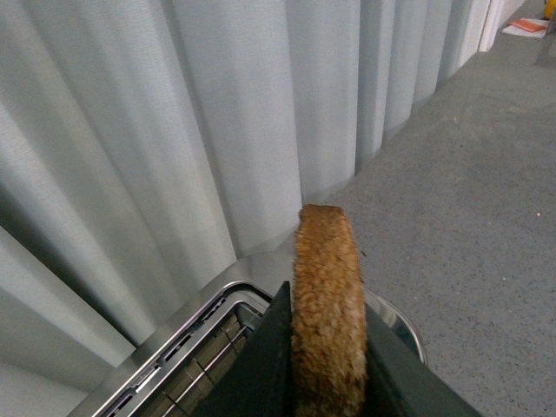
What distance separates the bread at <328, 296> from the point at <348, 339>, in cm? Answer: 1.0
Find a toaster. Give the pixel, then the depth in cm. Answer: <200, 347>, 22.2 centimetres
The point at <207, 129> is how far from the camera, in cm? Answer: 40.1
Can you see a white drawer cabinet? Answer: No
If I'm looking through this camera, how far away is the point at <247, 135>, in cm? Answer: 40.5
